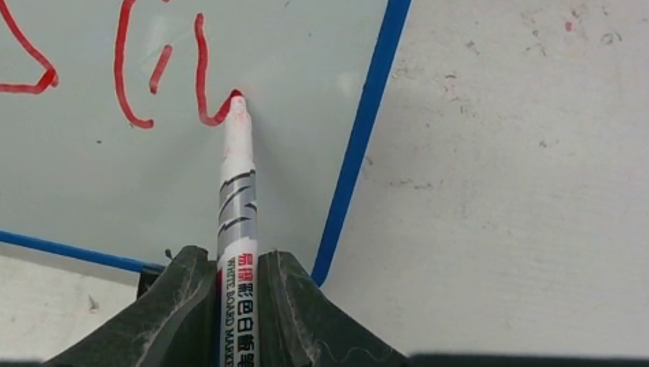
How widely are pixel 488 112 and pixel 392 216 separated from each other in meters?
0.073

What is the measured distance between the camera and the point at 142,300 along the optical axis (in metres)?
0.099

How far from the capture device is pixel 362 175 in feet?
0.938

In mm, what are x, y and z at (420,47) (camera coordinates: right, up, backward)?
(47, 69, -308)

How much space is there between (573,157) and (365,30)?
17.6cm

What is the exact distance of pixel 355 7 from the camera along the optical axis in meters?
0.167

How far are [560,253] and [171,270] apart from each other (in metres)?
0.224

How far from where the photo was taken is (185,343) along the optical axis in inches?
3.31

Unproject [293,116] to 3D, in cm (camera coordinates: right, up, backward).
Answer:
(-1.0, 2.1, -18.7)

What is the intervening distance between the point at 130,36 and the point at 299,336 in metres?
0.124

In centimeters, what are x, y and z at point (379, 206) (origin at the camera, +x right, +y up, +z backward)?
(2.5, -1.1, -28.3)

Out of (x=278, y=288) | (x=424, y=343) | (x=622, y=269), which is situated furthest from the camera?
(x=622, y=269)

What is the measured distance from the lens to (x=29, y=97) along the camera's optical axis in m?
0.190

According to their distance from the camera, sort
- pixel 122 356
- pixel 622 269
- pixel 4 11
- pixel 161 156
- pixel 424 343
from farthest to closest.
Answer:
1. pixel 622 269
2. pixel 424 343
3. pixel 161 156
4. pixel 4 11
5. pixel 122 356

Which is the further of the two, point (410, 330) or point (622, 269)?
point (622, 269)

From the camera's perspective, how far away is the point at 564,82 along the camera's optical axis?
31.5 cm

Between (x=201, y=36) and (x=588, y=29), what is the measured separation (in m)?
0.232

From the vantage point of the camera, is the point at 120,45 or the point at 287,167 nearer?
the point at 120,45

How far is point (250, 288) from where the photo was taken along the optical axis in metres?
0.124

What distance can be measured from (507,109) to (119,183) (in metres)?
0.194

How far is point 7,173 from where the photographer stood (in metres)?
0.209

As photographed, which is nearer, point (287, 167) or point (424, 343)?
point (287, 167)

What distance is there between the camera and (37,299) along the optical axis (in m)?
0.247
